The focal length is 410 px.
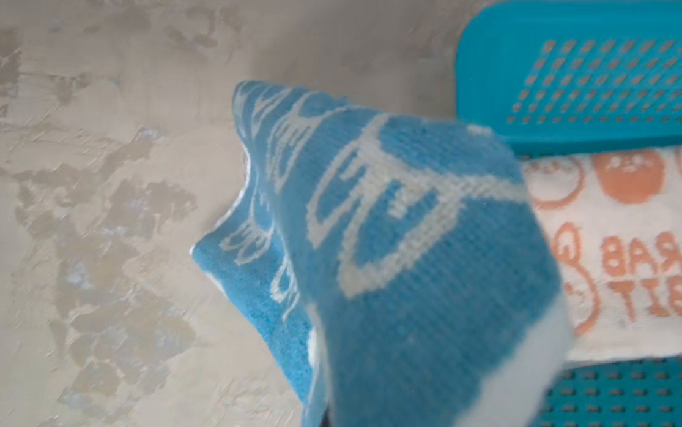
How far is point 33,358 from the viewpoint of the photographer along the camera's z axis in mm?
299

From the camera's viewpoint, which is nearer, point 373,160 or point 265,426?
point 373,160

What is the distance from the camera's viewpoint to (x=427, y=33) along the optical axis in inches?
12.07

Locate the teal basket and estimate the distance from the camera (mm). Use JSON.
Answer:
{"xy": [680, 81], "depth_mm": 228}

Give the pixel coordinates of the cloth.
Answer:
(394, 260)

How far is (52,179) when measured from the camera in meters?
0.314

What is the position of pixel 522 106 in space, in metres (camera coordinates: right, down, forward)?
(0.119, -0.066, 0.257)

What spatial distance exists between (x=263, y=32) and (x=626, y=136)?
280 millimetres

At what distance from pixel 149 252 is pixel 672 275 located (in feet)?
1.121

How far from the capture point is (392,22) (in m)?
0.310

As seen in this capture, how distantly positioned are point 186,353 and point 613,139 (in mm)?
326

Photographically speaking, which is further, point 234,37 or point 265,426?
point 234,37

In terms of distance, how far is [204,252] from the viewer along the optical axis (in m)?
0.268

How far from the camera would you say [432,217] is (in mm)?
69

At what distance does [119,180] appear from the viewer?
1.016 ft

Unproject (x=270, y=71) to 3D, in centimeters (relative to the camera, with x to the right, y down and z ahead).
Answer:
(-5.3, -10.3, 31.2)

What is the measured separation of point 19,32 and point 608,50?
1.380 ft

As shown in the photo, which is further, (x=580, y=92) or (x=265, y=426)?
(x=265, y=426)

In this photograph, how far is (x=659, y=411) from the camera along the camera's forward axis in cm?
26.3
